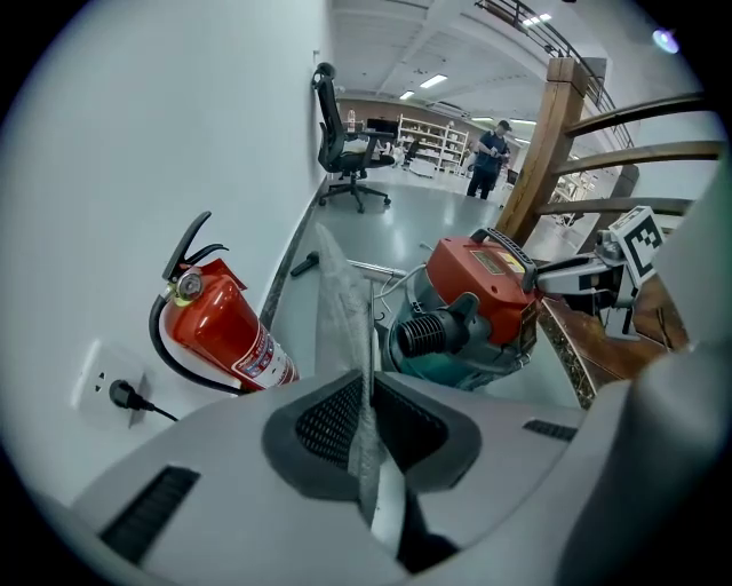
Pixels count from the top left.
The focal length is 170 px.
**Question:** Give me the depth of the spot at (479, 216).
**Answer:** About 69.0 inches

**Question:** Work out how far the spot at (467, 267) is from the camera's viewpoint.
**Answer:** About 9.0 inches

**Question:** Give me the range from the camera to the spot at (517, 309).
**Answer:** About 8.0 inches

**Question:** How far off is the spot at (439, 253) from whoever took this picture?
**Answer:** About 11.0 inches

